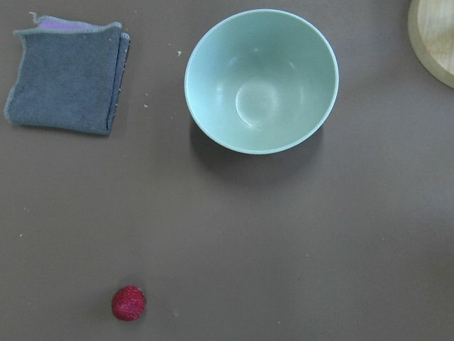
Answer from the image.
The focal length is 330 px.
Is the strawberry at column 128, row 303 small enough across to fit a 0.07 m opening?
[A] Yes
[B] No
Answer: [A] Yes
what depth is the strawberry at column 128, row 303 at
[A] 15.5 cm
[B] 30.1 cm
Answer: [B] 30.1 cm
